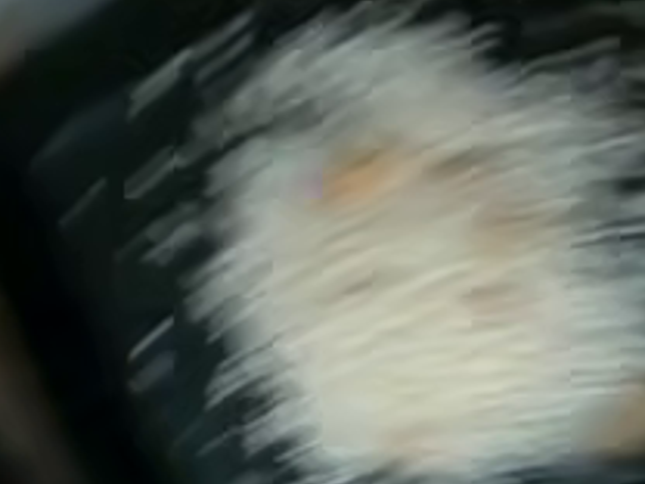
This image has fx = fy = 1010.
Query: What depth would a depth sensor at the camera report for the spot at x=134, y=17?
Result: 28.3 cm
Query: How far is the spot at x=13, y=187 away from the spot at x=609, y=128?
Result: 17.8 cm
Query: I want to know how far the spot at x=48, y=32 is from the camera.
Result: 31.4 cm
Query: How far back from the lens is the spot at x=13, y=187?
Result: 31.5 cm
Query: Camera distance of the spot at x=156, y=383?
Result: 30.7 cm
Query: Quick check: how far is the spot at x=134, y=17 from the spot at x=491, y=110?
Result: 10.3 cm
